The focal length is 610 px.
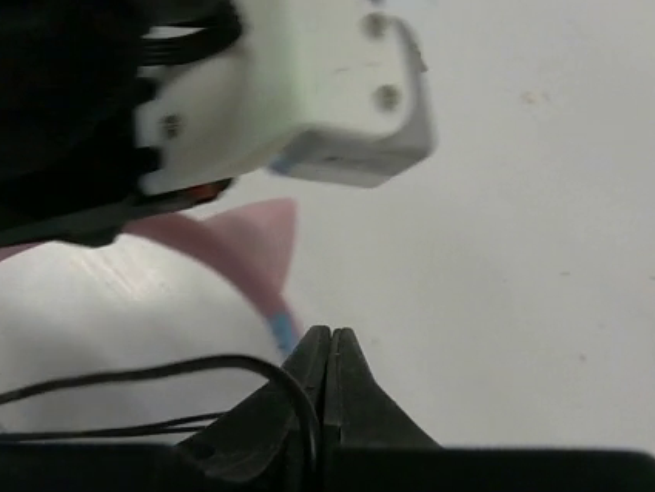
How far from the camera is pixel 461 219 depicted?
17.52 inches

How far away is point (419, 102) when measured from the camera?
0.15 metres

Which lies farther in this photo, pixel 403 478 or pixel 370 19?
pixel 370 19

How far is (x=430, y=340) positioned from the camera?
1.352 feet

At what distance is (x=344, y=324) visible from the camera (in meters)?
0.40

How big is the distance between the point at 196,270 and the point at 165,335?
46mm

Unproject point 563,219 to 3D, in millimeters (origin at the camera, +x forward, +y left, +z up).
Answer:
(463, -183, 20)

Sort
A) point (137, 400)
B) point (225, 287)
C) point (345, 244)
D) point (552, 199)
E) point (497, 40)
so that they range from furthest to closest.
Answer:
point (497, 40) → point (552, 199) → point (345, 244) → point (225, 287) → point (137, 400)

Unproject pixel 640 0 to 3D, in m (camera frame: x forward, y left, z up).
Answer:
(0.551, -0.290, 0.228)

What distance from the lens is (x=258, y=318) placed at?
0.39m

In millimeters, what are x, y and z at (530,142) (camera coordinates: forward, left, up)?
(478, -162, 82)

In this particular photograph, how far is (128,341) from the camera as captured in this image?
373mm

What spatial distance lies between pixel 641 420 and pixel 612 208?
0.540 feet

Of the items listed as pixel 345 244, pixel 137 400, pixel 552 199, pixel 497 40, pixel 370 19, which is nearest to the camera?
pixel 370 19

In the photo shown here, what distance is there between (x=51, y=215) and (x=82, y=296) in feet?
0.77

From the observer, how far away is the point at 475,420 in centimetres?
40.2

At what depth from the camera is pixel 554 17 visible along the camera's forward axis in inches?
20.57

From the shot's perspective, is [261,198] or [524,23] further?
[524,23]

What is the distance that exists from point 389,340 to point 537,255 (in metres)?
0.14

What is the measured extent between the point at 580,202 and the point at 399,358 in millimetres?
199

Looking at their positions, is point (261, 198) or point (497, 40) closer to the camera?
point (261, 198)

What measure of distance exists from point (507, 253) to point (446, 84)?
14.4 centimetres

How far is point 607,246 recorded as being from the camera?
0.46 m
